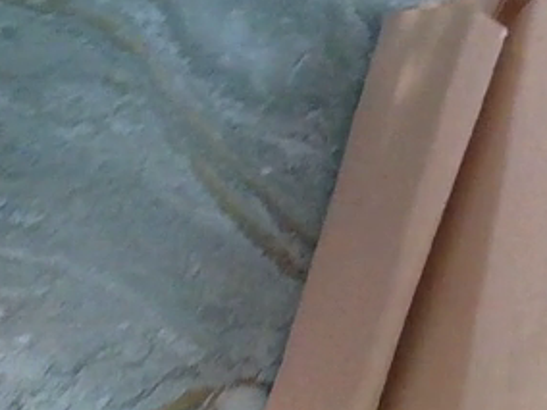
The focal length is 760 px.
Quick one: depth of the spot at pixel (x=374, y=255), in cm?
11.9 cm
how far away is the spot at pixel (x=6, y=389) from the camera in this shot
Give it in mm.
141 mm
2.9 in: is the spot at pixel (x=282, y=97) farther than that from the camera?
yes
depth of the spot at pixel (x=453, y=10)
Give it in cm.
11.2 cm
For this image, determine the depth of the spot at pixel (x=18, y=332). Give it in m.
0.140 m
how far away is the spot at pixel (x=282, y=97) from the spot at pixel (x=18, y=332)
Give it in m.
0.064 m
